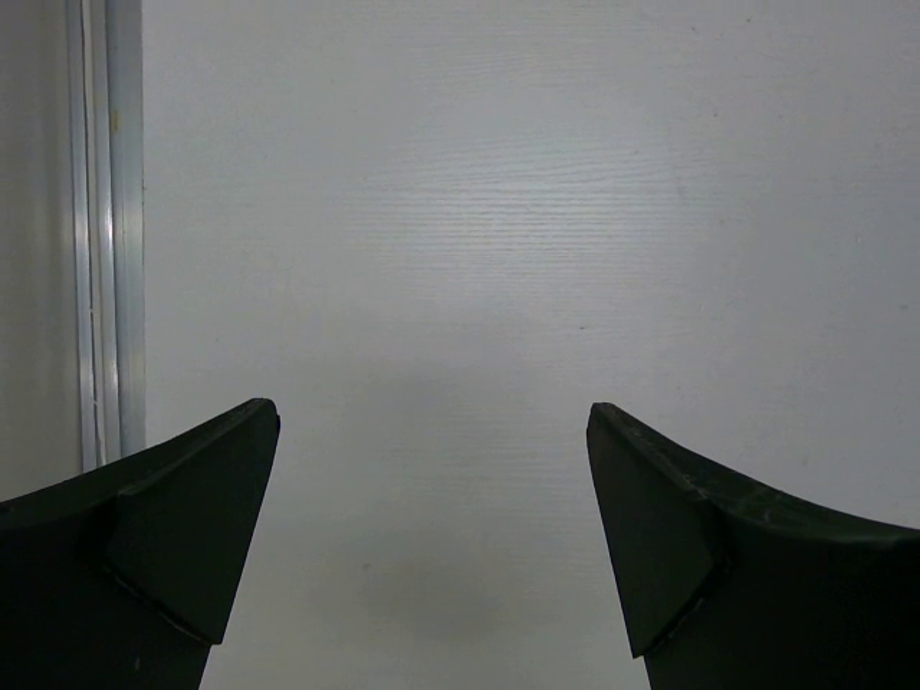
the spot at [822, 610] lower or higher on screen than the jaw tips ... lower
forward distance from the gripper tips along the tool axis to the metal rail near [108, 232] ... 9.2 inches
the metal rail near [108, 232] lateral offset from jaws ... 9.4 inches to the left
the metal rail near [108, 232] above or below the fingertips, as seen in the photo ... above
